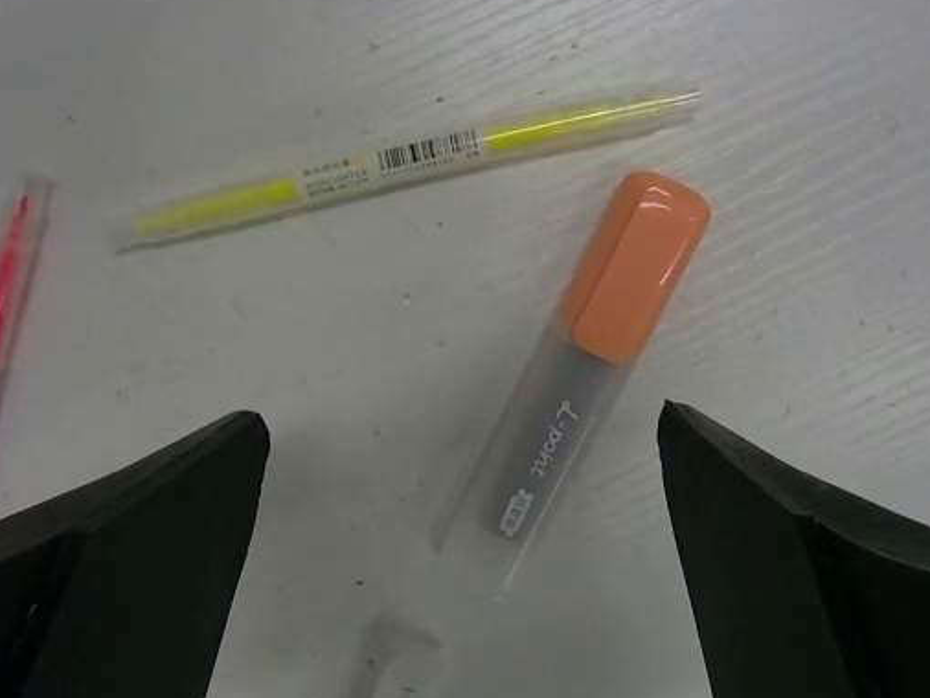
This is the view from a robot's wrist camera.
**Measured side to side, is the orange highlighter larger than 1.2 cm? (yes/no)**
Yes.

**Please estimate the real-world length of the orange highlighter, taking its longest visible dimension. No need to be exact. Answer in a sentence.**
I'd say 12 cm.

